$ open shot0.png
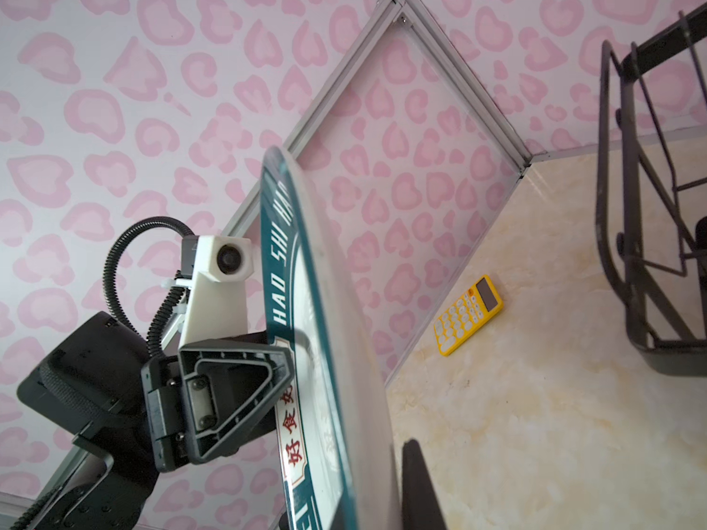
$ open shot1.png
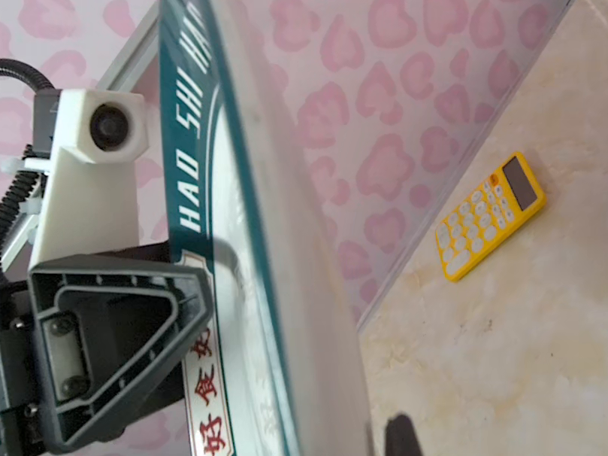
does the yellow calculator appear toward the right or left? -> right
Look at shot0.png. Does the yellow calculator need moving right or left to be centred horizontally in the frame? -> left
